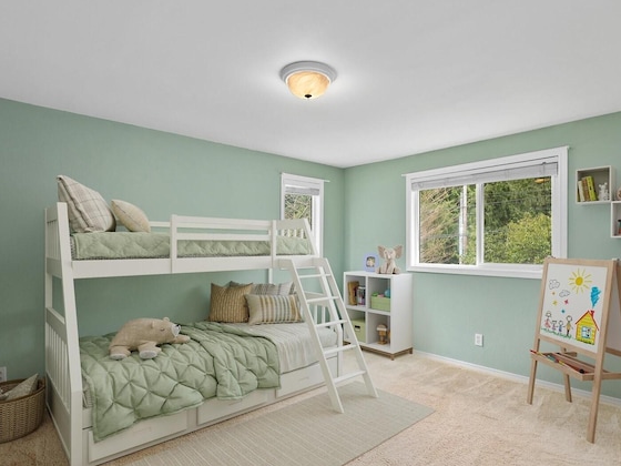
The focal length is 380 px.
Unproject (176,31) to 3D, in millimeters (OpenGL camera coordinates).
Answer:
(-684, 1032, -1974)

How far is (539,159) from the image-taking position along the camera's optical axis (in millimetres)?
3512

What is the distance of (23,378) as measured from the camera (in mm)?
2912

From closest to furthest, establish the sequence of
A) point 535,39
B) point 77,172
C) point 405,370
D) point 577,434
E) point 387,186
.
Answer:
point 535,39, point 577,434, point 77,172, point 405,370, point 387,186

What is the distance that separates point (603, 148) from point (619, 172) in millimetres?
243

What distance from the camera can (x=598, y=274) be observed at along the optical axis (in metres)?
2.69

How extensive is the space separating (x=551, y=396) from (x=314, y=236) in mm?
3038

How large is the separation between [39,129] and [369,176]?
3553 millimetres

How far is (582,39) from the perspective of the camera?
77.7 inches

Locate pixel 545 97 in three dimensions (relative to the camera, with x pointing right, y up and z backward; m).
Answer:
(1.72, 1.00, -2.76)

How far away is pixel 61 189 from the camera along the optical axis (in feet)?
8.28

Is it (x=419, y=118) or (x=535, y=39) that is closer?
(x=535, y=39)

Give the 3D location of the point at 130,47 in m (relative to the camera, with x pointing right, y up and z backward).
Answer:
(-1.00, 1.03, -2.14)

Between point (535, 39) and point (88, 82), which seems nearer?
point (535, 39)

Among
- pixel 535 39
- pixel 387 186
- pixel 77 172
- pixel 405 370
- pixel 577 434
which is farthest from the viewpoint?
pixel 387 186

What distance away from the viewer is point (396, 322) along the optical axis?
431cm

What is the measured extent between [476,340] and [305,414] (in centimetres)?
208

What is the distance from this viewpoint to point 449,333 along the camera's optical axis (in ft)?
13.6

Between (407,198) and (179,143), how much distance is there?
2643 millimetres

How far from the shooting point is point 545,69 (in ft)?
7.59

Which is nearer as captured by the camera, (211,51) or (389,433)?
(211,51)

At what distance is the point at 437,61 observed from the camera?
2.24 m

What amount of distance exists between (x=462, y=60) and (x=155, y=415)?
2.84 meters
